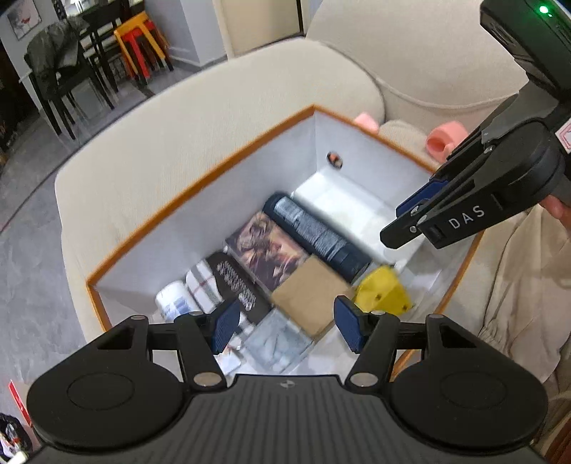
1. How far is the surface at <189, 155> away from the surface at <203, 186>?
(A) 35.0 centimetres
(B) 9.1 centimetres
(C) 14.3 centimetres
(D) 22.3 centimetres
C
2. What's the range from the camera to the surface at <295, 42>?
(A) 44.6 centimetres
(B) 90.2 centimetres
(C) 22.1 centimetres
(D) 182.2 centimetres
A
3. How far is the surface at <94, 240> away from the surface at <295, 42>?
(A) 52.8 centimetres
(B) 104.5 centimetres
A
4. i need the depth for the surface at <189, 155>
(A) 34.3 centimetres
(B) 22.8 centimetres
A
